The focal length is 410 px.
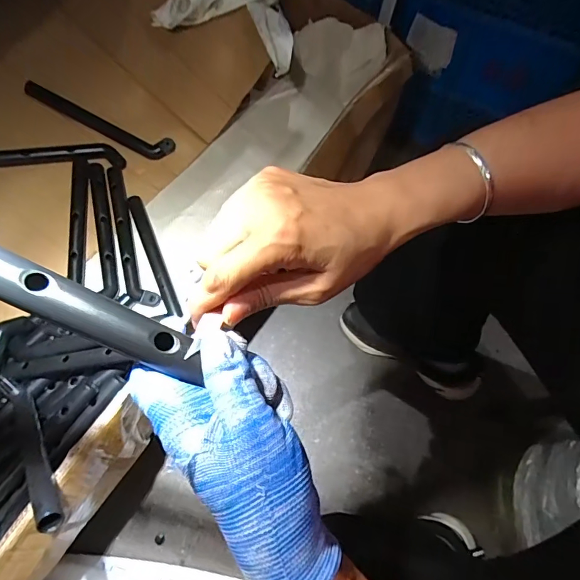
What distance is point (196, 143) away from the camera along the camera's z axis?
77.0 cm

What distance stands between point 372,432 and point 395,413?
53mm

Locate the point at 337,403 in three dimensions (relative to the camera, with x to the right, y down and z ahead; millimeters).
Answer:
(85, 205, 741)

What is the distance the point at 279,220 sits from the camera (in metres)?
0.208

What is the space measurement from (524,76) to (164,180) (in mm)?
723

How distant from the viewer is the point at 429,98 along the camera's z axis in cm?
89.0

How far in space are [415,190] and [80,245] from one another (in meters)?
0.573

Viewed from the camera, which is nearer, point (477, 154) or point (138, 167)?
point (477, 154)

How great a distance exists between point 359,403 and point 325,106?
56.7cm

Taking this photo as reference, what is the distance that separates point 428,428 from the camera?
71.5 cm

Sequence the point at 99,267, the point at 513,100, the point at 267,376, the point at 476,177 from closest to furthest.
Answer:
the point at 267,376 → the point at 476,177 → the point at 99,267 → the point at 513,100

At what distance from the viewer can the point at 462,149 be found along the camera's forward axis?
0.273m

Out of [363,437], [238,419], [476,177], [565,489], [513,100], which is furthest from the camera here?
[513,100]

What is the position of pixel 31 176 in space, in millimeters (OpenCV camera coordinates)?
(-425, -188, 679)

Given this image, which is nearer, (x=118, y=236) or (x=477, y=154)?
(x=477, y=154)

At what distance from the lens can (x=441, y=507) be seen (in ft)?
2.202

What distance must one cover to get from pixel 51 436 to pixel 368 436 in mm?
484

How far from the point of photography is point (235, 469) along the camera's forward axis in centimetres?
17.7

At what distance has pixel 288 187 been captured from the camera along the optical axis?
23.0cm

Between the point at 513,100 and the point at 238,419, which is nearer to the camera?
the point at 238,419

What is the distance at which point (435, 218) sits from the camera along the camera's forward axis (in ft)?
0.824

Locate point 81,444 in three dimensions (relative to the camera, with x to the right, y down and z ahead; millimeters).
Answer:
(-226, 167, 448)

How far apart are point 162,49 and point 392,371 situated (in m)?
0.704
